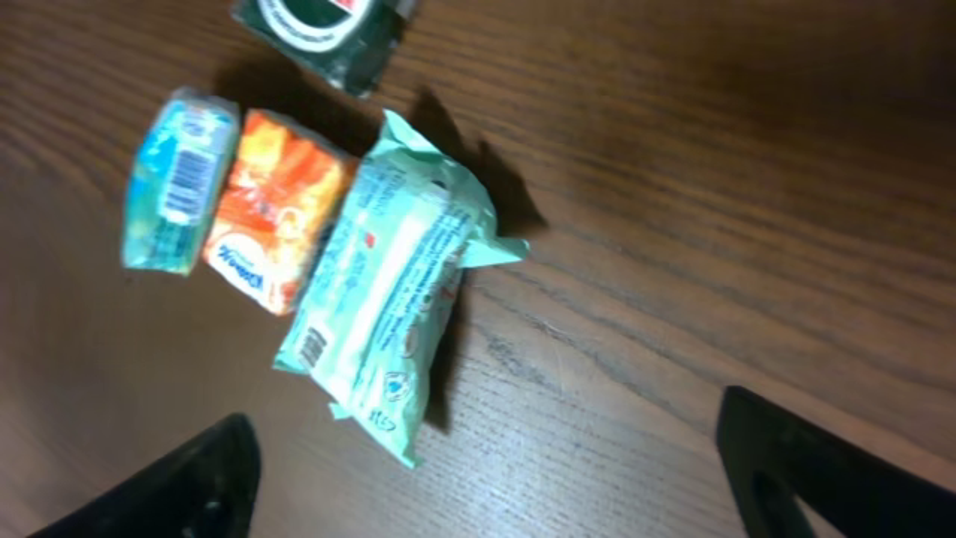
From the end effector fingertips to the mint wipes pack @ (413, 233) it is ninety-four millimetres.
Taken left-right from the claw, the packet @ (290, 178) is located seventy-four millimetres left.
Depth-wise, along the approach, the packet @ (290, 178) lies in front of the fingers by one hundred nineteen millimetres.
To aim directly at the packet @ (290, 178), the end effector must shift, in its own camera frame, up.
